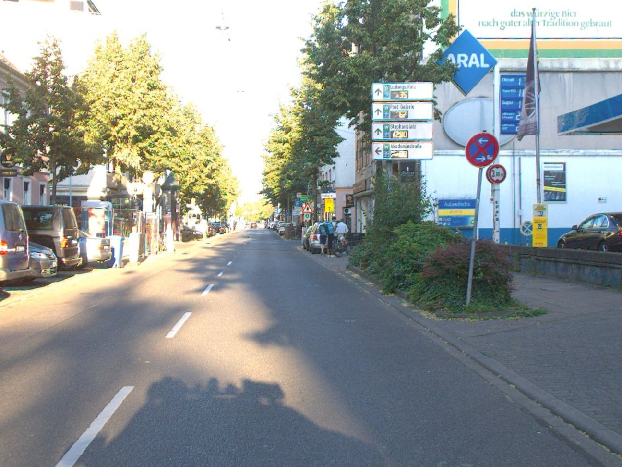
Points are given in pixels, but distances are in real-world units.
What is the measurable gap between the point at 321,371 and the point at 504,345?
9.17 feet

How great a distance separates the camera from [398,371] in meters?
8.13

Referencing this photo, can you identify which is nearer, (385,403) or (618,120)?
(385,403)

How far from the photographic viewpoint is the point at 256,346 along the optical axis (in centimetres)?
954

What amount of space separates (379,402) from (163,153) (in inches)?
1377

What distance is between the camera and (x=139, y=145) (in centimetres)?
4026

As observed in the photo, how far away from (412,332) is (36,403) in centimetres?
585

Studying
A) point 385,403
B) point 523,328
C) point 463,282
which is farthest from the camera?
point 463,282

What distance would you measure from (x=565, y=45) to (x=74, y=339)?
31.5 m

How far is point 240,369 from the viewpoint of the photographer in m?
8.03

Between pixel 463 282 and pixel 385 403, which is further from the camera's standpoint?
pixel 463 282

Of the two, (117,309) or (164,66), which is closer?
(117,309)

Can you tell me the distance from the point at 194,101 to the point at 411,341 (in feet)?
229

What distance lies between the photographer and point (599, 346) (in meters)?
9.33

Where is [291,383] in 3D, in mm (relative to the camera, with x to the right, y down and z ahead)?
(-187, 1356, 7394)

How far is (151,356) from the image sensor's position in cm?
865

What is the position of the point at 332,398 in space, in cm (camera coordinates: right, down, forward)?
(18, 137, 682)

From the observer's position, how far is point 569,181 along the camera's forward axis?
35658mm

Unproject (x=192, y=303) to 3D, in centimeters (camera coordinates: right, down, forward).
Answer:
(-223, 126, 1452)

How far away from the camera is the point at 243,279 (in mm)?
20409

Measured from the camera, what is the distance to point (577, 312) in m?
12.5

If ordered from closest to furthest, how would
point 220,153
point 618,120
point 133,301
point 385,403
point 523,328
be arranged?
point 385,403
point 523,328
point 133,301
point 618,120
point 220,153

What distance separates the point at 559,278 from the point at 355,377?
12.5 m
